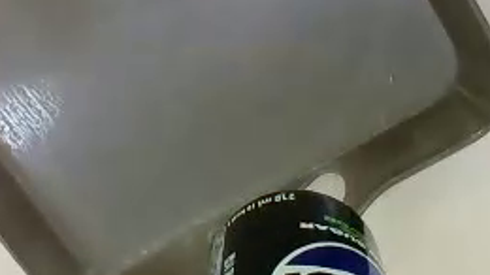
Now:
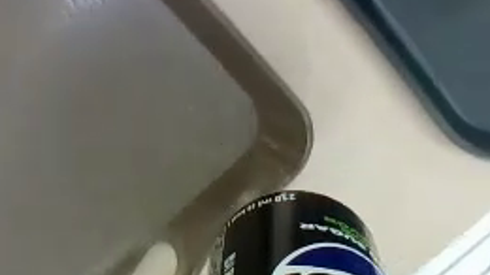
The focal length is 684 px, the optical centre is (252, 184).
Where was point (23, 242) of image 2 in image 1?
[196, 142]
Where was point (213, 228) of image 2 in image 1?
[390, 169]
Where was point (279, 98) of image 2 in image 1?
[484, 55]
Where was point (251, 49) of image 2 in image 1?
[468, 0]
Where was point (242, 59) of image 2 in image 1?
[455, 9]
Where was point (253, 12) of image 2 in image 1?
out of view
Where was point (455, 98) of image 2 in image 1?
out of view
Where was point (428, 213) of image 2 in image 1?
out of view
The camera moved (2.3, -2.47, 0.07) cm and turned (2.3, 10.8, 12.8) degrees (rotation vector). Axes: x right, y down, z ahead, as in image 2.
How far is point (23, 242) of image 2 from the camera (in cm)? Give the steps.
Match in image 1: (196, 142)
Lens distortion: too large to triangulate
Estimated depth ≈ 35.3 cm
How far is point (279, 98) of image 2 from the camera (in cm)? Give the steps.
Match in image 1: (484, 55)
Lens distortion: too large to triangulate
Estimated depth ≈ 32.9 cm
